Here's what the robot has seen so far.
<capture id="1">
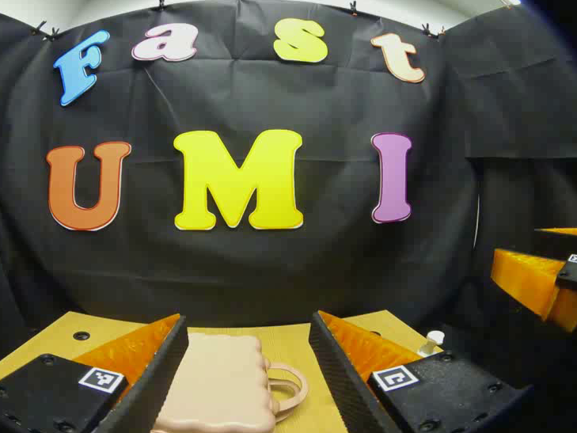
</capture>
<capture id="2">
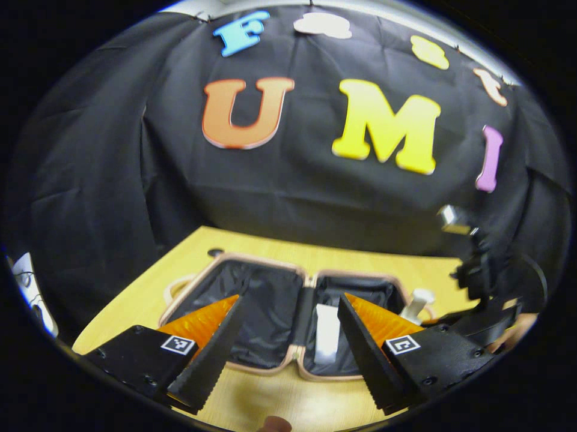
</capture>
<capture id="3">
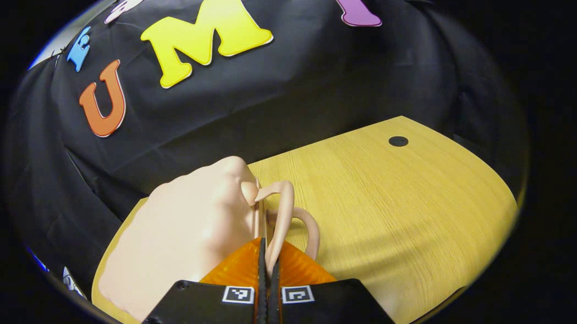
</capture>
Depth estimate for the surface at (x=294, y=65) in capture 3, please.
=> 36.4 centimetres
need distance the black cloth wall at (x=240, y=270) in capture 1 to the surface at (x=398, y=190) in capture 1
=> 51.7 centimetres
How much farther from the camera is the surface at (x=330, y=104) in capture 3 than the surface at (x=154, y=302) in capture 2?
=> 14.8 centimetres
